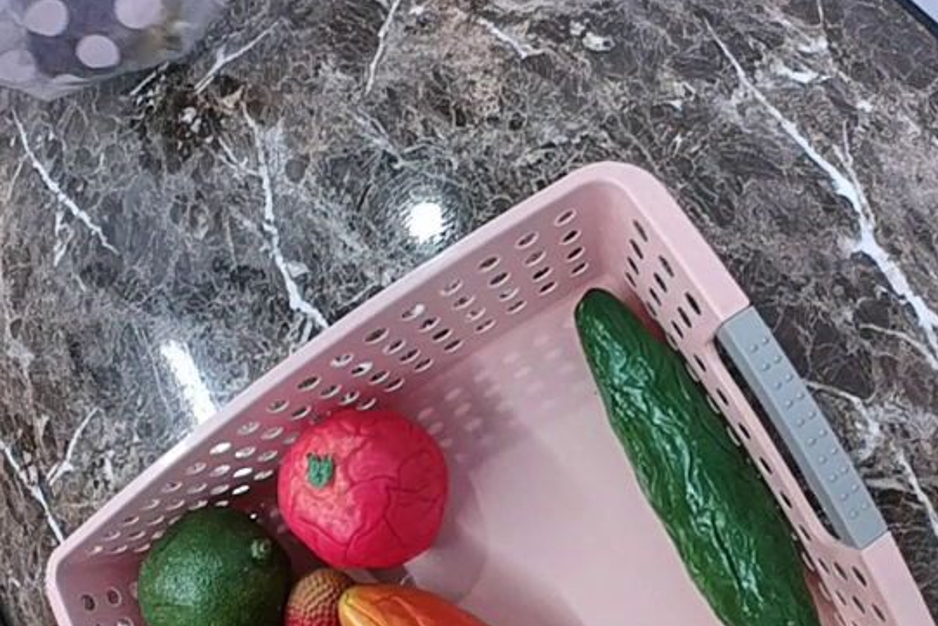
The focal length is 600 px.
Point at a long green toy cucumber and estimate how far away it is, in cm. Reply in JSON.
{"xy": [703, 488], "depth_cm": 20.3}
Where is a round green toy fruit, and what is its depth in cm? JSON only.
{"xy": [210, 585], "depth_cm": 19.5}
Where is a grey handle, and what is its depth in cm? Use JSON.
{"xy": [801, 427], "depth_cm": 15.9}
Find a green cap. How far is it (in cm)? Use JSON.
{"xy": [319, 469], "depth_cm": 19.4}
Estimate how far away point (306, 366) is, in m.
0.184
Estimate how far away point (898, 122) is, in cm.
24.8
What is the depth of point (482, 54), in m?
0.283
